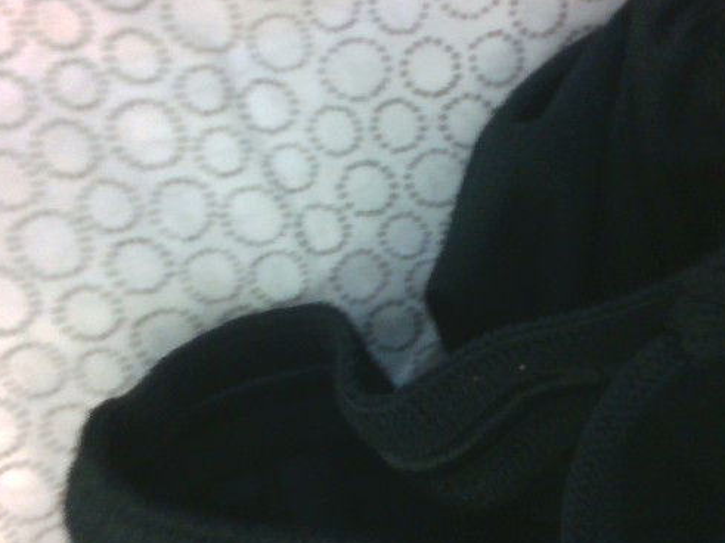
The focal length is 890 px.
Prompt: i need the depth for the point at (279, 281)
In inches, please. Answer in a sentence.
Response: In camera coordinates, the point at (279, 281) has a depth of 9.5 inches.

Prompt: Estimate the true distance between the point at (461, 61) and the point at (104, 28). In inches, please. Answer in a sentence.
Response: Measured in 3D, the distance from the point at (461, 61) to the point at (104, 28) is 3.5 inches.

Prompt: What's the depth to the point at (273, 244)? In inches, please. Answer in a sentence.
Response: In camera coordinates, the point at (273, 244) has a depth of 9.4 inches.

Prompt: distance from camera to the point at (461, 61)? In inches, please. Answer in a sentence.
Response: Measured from the camera, the point at (461, 61) is 8.9 inches away.

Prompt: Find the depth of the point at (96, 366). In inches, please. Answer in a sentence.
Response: Looking through the camera, the point at (96, 366) is about 9.6 inches away.

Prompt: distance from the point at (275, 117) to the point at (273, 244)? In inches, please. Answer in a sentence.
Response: The segment joining the point at (275, 117) and the point at (273, 244) has a length of 1.3 inches.

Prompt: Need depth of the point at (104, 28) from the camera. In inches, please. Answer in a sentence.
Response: The z-distance from the camera to the point at (104, 28) is 8.9 inches.

